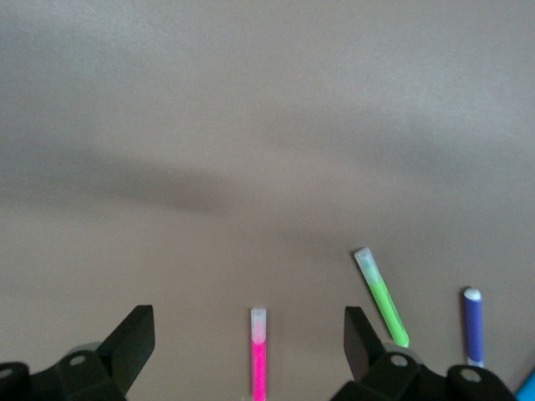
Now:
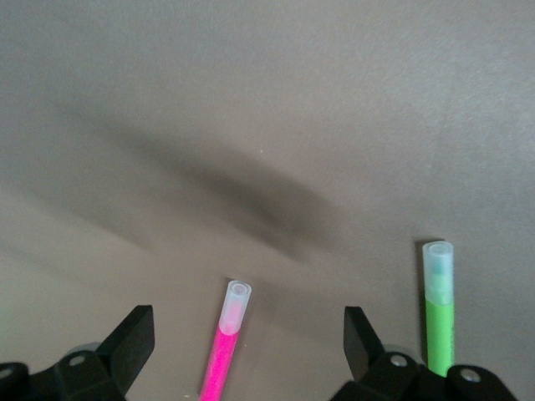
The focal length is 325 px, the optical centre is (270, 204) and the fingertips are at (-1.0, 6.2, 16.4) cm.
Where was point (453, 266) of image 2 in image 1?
[374, 260]
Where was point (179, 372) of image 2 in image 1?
[233, 383]
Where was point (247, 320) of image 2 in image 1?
[269, 332]
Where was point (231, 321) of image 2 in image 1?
[259, 334]
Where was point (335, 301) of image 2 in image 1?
[326, 304]
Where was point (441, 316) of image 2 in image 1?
[379, 291]
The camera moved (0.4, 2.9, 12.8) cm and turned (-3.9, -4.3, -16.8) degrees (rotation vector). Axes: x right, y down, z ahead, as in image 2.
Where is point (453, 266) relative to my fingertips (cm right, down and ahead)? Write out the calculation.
Match in image 1: (374, 260)
Lens distortion: small
Corrected for the turn = (374, 260) rotated by (3.9, 4.3, 16.8) degrees = (382, 270)
Disparity in x = 382 - 453 = -71 px
Pixels from centre = 382 - 270 = 112 px
Depth = (focal length * move right - pixels from centre * move ahead) / disparity = (325 * 0.4 - 112 * 12.8) / (-71) = (130 - 1433.6) / (-71) = -1303.6 / (-71) = 18.4 cm
Right of the camera = (x - centre x) * depth / focal length = (453 - 270) * 18.4 / 325 = 10.4 cm
Down from the camera = (y - centre y) * depth / focal length = (266 - 204) * 18.4 / 325 = 3.5 cm
Offset = (right, down, depth) - fingertips = (10.4, 3.5, 18.4) - (-1.0, 6.2, 16.4) = (11.4, -2.7, 2.0) cm
Is that point where the fingertips would close? no
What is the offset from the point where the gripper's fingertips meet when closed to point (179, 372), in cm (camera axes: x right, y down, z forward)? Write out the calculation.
Match in image 1: (233, 383)
Lens distortion: small
Corrected for the turn = (233, 383) rotated by (3.9, 4.3, 16.8) degrees = (213, 340)
Disparity in x = 213 - 179 = 34 px
Pixels from centre = 213 - 270 = -57 px
Depth = (focal length * move right - pixels from centre * move ahead) / disparity = (325 * 0.4 - (-57) * 12.8) / 34 = (130 - (-729.6)) / 34 = 859.6 / 34 = 25.3 cm
Right of the camera = (x - centre x) * depth / focal length = (179 - 270) * 25.3 / 325 = -7.1 cm
Down from the camera = (y - centre y) * depth / focal length = (372 - 204) * 25.3 / 325 = 13.1 cm
Offset = (right, down, depth) - fingertips = (-7.1, 13.1, 25.3) - (-1.0, 6.2, 16.4) = (-6.1, 6.9, 8.9) cm
Is that point where the fingertips would close? no
